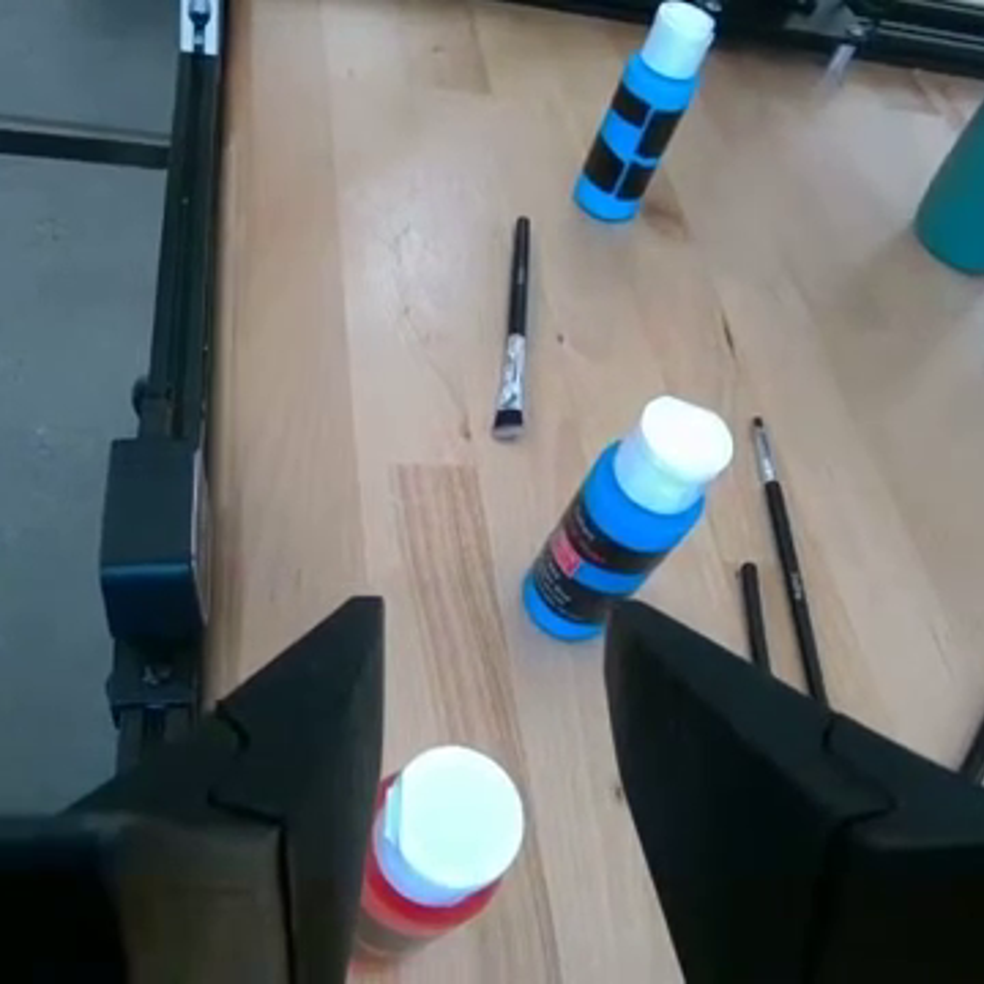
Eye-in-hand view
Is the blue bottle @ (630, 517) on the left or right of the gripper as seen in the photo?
right
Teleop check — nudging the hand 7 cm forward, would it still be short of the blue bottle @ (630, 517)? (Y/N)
Y.
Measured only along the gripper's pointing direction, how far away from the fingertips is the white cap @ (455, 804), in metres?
0.04
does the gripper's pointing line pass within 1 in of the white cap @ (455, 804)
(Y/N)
N.
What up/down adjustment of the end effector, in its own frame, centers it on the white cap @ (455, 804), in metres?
down: 0.06
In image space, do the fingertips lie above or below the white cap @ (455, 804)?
Above.
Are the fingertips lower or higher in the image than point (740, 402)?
Lower.
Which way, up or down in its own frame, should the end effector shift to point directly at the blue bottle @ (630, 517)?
down
